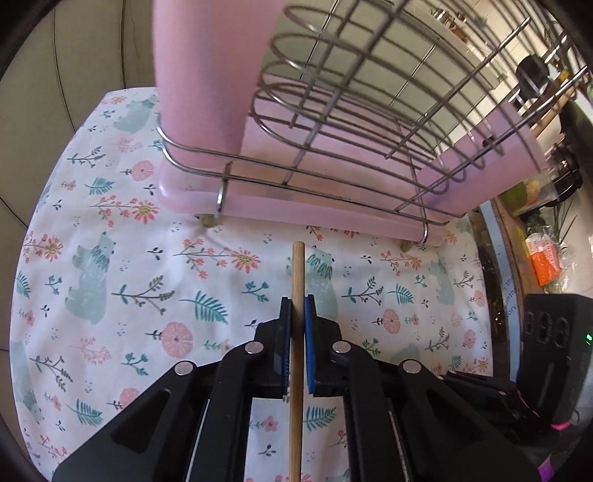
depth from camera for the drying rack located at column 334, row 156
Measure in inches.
About 4.5 in.
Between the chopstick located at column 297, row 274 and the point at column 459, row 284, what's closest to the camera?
The nearer one is the chopstick located at column 297, row 274.
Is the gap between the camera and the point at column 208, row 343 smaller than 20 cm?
yes
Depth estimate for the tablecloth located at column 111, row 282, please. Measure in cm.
Its depth is about 11.5 cm.
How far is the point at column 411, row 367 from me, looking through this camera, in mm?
Somewhere near 65 mm.
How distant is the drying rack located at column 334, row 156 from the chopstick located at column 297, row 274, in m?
~0.067 m
